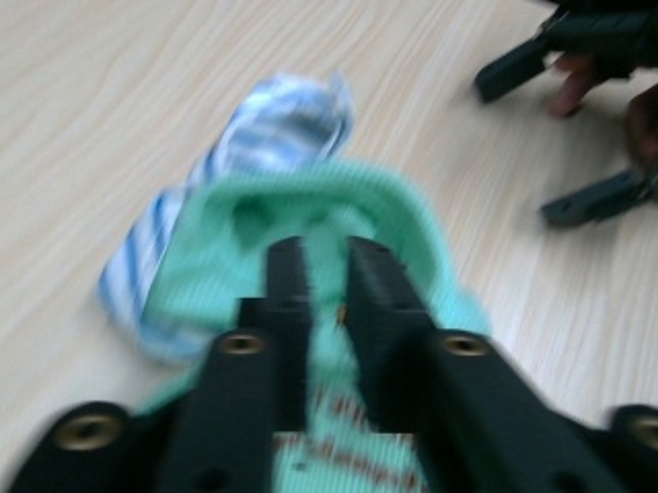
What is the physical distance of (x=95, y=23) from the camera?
0.270m

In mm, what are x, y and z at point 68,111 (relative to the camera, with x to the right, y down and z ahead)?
(-142, -74, 230)

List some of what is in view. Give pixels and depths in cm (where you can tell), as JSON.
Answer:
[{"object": "green garment", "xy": [385, 202]}, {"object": "striped cloth", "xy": [282, 124], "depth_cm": 23.8}]

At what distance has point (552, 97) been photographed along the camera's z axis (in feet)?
0.988

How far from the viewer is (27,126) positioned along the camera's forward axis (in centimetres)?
22.0

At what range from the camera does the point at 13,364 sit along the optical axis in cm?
16.1

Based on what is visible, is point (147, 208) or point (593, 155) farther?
point (593, 155)

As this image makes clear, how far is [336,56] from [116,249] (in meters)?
0.189

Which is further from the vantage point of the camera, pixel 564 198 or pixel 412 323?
pixel 564 198

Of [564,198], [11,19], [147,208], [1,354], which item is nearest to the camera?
[1,354]

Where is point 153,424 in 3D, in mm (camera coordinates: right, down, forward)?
(-24, 24, 59)

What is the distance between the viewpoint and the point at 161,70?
25.9 cm

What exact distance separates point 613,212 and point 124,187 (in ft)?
0.763

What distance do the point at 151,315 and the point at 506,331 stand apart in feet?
0.508

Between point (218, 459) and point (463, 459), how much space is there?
0.104 ft

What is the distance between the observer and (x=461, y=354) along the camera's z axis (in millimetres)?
71

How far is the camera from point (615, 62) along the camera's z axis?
0.265m

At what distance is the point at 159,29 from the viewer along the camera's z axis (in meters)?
0.277
